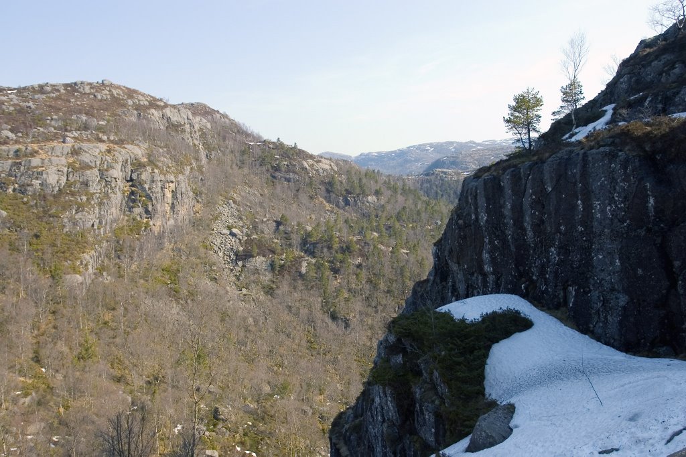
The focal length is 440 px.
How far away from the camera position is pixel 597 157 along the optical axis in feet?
69.6

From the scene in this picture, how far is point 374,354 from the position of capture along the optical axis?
77.6 m

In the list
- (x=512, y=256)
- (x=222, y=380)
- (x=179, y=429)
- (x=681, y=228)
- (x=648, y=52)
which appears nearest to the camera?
(x=681, y=228)

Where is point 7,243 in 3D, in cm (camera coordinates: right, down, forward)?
(-4502, 202, 5888)

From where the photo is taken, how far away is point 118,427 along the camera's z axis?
34.2 meters

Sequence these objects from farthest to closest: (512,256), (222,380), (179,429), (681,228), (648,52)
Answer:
1. (222,380)
2. (179,429)
3. (648,52)
4. (512,256)
5. (681,228)

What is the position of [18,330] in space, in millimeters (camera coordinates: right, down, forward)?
(-37215, 11714, 50281)

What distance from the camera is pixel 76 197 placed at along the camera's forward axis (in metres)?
71.4

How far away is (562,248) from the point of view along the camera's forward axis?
23.0 meters

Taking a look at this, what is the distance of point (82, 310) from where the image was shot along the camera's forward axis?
58.6 meters

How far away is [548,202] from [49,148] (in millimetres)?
82629

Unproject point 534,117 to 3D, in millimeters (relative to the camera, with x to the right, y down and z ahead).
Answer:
(16495, -9528, 37688)

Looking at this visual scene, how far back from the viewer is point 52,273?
59.2 meters

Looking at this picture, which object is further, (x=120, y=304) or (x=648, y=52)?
(x=120, y=304)

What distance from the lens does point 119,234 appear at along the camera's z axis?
7412cm

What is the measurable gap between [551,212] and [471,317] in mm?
7180

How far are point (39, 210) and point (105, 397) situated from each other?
35407 millimetres

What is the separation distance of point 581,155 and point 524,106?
17.2m

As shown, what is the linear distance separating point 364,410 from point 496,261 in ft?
42.9

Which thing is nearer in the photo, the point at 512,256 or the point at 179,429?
the point at 512,256

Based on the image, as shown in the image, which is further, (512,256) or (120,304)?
(120,304)

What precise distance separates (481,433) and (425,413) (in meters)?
5.49

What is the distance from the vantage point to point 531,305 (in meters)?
23.8
